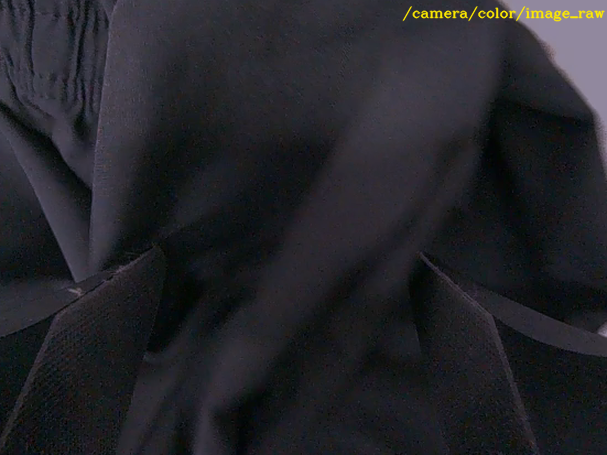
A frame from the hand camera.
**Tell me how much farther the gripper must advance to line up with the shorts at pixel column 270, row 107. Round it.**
2 cm

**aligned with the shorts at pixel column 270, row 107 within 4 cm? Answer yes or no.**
No

